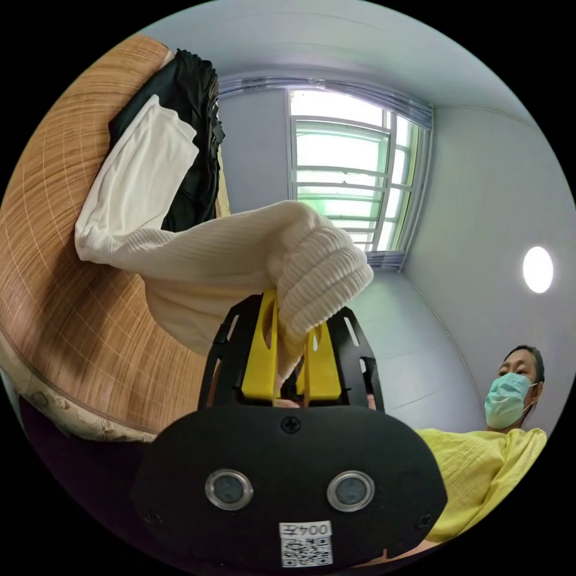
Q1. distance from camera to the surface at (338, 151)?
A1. ~1615 millimetres

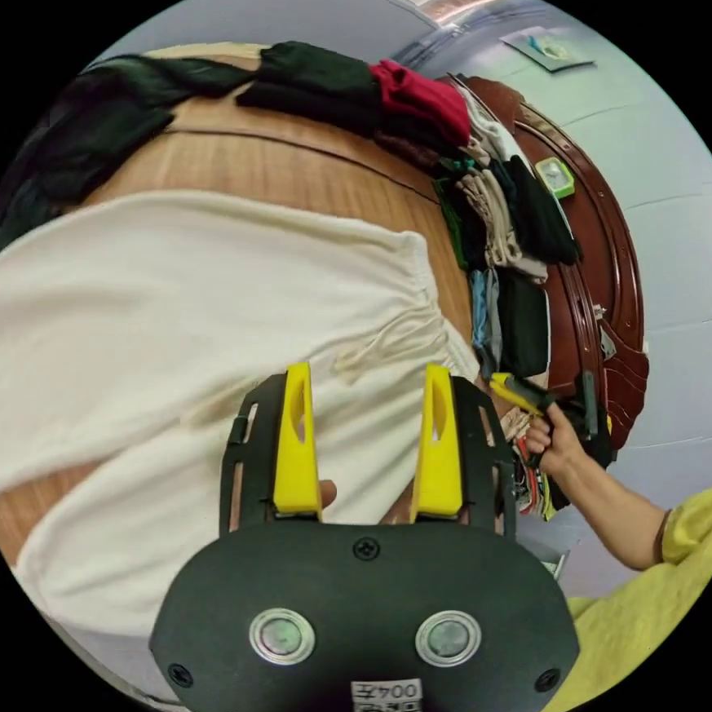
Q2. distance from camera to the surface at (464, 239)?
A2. ~563 millimetres

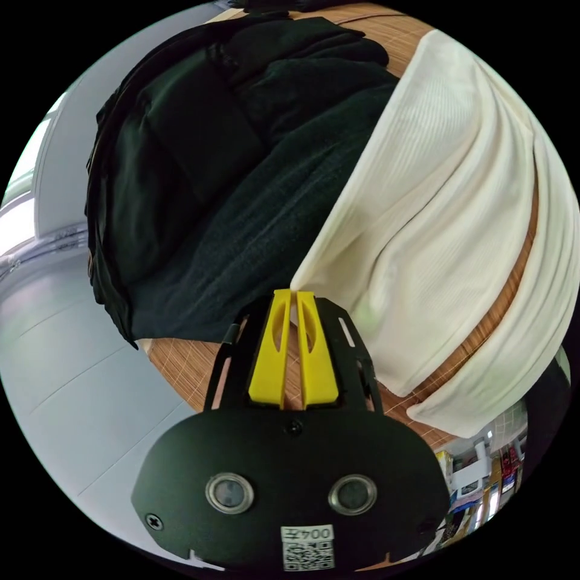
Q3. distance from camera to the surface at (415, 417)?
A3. ~162 millimetres

